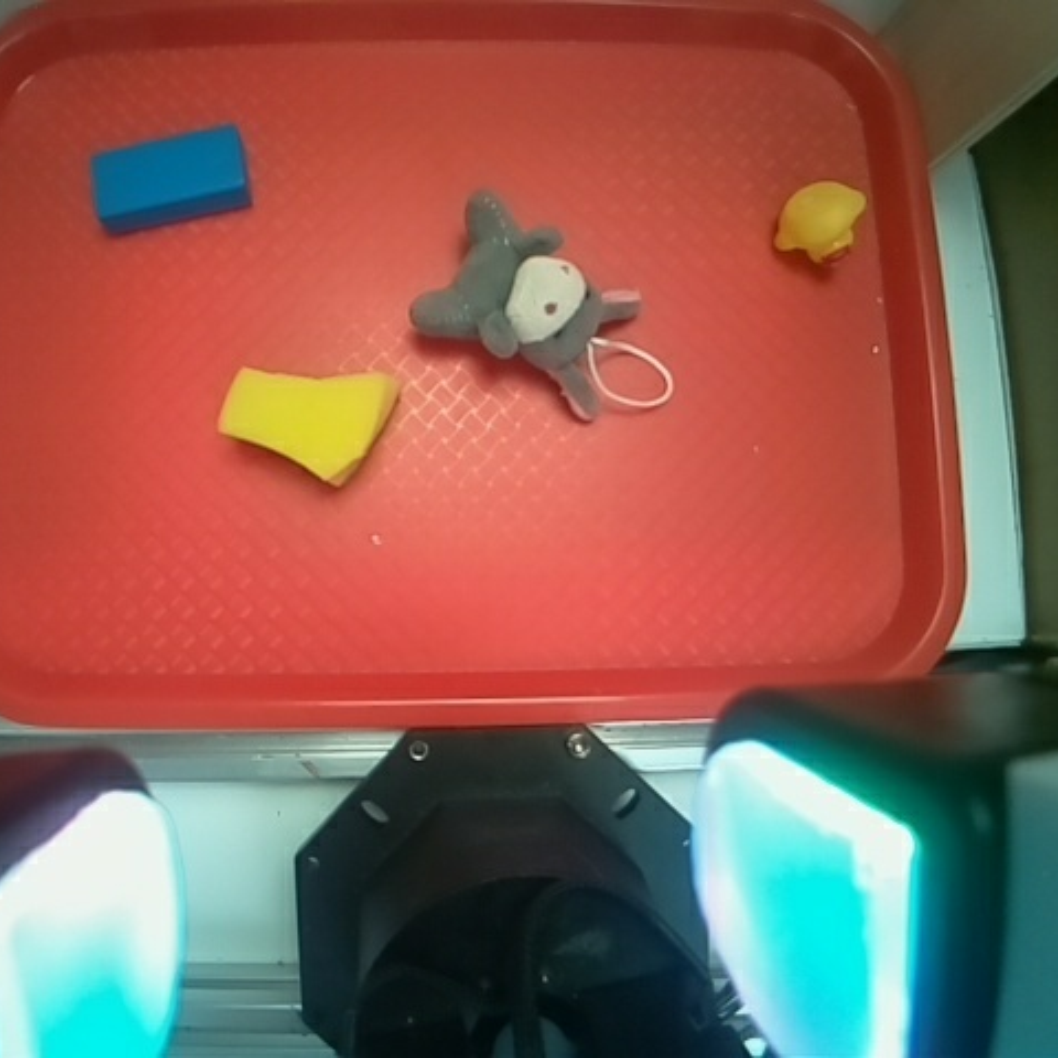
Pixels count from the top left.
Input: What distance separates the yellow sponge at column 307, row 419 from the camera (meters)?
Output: 0.281 m
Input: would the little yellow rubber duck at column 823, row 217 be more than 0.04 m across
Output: no
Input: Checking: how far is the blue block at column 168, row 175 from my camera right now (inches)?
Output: 11.3 in
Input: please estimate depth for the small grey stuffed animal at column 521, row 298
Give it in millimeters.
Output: 275 mm
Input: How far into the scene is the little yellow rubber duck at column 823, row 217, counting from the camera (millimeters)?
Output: 278 mm
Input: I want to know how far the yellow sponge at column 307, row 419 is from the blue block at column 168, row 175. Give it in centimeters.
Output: 11.8 cm
